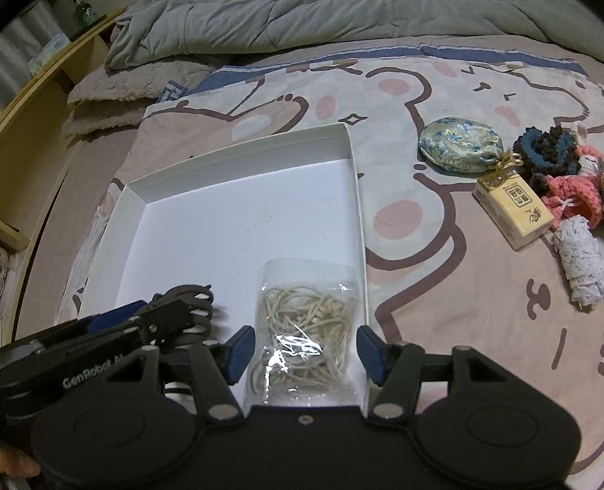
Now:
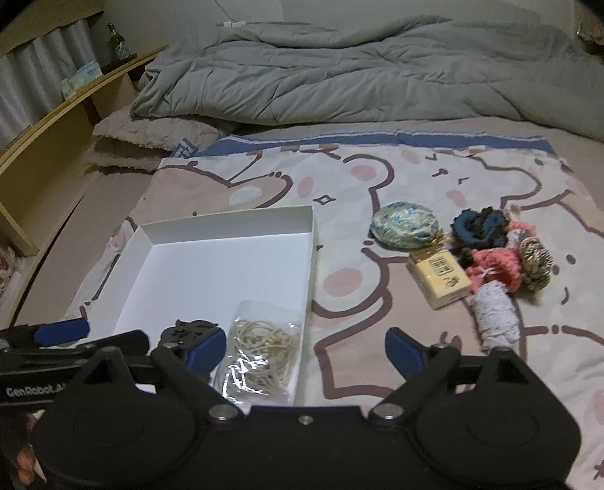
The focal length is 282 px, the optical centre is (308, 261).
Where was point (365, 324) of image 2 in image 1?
[437, 275]
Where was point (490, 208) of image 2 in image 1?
[559, 128]
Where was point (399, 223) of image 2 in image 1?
[457, 141]
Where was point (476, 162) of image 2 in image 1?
[517, 78]
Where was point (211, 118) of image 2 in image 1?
[198, 55]
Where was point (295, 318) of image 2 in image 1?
[344, 275]
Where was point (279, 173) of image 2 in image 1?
[290, 96]
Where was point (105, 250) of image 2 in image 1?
[93, 223]
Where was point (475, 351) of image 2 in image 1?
[563, 303]
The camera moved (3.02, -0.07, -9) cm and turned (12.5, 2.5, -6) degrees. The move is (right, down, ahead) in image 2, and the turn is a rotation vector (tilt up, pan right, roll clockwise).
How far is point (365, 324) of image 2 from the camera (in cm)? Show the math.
Match in image 1: (437, 275)
Lens distortion: too large to triangulate
Estimated depth: about 30.0 cm
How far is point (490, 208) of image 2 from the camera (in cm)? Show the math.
Match in image 1: (559, 128)
Lens distortion: too large to triangulate
Estimated depth: about 30.2 cm
